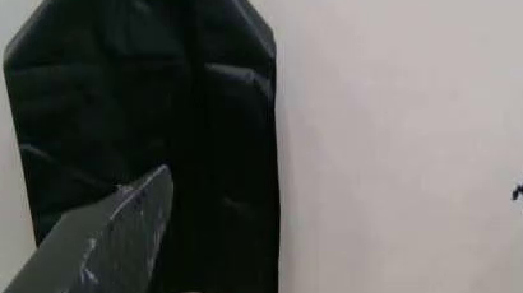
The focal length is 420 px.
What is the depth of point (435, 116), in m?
0.492
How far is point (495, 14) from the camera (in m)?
0.467
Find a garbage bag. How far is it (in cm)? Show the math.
Location: (140, 68)
Edge pixels: (11, 100), (275, 95)
Size in pixels = √((275 - 11)² + (100 - 95)²) = 264 px
Actual size ≈ 27.2 cm
Depth = focal length · actual size / size in pixels = 420 · 27.2 / 264 = 43.3 cm
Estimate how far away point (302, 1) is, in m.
0.464
